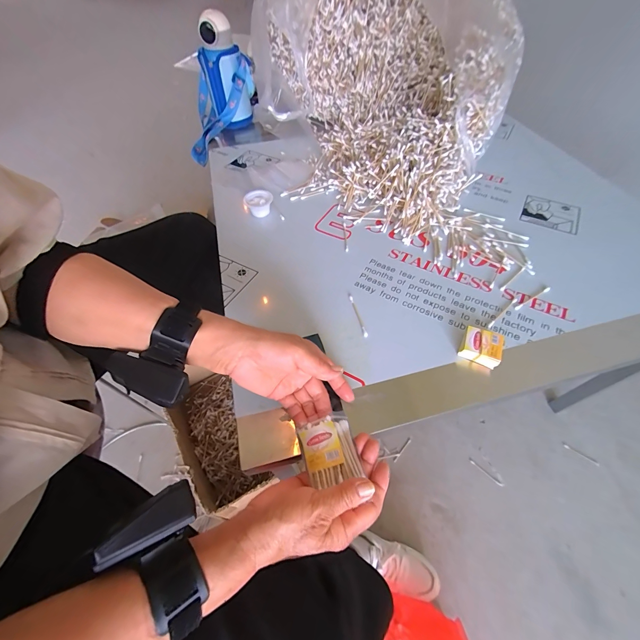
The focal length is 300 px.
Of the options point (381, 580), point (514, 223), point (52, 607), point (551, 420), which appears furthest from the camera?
point (551, 420)

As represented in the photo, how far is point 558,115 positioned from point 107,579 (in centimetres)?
137.7

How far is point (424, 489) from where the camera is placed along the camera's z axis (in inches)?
27.93

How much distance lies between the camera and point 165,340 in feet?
0.91

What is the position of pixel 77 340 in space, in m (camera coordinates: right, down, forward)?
(-0.223, 0.019, 0.276)

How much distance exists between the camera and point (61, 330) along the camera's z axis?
267 millimetres

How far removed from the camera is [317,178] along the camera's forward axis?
24.94 inches

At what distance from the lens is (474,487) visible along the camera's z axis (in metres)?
0.70

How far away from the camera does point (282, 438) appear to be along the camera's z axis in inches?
13.35

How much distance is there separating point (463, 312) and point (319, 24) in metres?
0.71

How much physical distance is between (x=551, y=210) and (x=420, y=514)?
2.274 feet

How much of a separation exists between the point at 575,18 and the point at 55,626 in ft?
3.58

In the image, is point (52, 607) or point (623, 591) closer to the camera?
point (52, 607)

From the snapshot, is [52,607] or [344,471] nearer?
[52,607]

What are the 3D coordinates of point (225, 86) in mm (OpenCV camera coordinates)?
(-226, -559, 718)

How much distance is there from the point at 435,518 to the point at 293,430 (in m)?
0.55

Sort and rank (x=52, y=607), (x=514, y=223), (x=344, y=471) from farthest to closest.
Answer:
(x=514, y=223) → (x=344, y=471) → (x=52, y=607)

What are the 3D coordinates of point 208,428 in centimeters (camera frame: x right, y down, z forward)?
(-27.2, 26.4, 72.9)

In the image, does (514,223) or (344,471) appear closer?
(344,471)

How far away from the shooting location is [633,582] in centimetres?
60.4

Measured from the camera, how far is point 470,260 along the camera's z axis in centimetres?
49.2

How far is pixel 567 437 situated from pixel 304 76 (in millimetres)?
1067

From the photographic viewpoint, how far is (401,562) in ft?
1.90
